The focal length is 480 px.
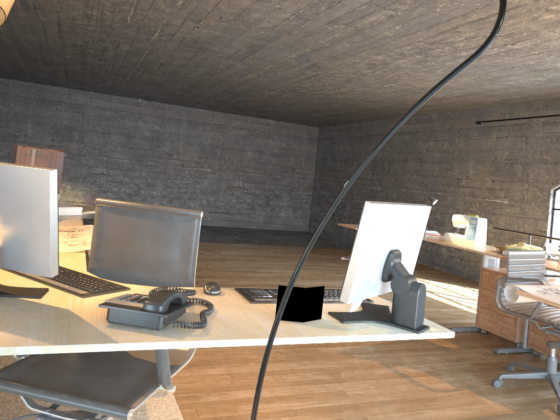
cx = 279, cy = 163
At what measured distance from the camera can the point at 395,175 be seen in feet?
29.2

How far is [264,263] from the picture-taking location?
21.2 ft

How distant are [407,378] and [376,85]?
414 centimetres

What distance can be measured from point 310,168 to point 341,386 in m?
9.19

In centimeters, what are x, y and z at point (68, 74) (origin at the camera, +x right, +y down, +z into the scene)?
(-352, -148, 804)

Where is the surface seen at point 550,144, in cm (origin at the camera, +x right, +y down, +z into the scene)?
(339, -24, 605)

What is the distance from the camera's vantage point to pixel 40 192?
1.34 m

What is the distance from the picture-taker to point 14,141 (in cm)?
941

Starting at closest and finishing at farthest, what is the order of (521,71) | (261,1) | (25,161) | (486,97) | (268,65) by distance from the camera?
(261,1) < (521,71) < (268,65) < (486,97) < (25,161)

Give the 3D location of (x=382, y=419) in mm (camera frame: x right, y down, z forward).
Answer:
(522, 1304, 2459)

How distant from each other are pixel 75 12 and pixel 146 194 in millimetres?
6280

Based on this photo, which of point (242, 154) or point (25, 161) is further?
point (242, 154)

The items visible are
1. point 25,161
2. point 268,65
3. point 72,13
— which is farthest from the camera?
point 25,161

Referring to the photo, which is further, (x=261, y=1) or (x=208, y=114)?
(x=208, y=114)

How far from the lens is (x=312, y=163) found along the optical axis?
1193 centimetres

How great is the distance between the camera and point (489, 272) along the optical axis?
4.17 metres

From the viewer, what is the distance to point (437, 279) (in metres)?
6.71

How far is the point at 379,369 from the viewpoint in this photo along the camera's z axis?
3.13m

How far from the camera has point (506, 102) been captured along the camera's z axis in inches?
259

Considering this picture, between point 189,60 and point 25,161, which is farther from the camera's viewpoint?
point 25,161

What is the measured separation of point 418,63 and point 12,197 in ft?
14.6

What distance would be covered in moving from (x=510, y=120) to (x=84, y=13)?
5.50 meters

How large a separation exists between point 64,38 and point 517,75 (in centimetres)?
509
